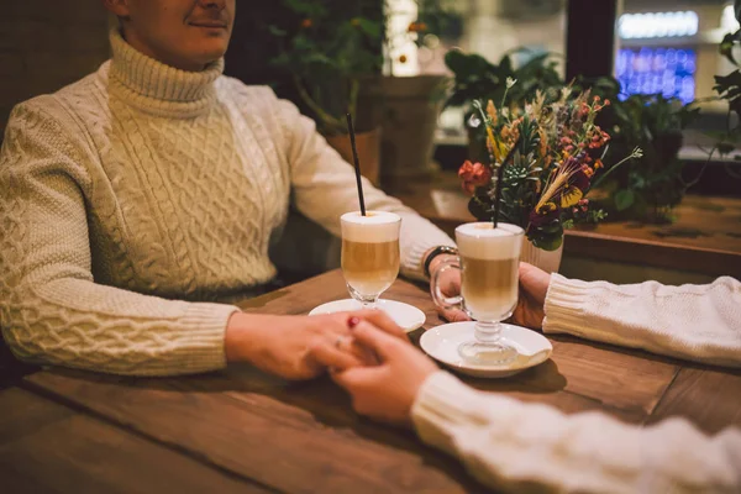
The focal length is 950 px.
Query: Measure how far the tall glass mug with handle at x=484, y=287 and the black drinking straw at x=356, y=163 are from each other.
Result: 23.2 cm
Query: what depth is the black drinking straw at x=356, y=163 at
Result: 111.1 cm
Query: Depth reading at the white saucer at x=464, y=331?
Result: 107.9 cm
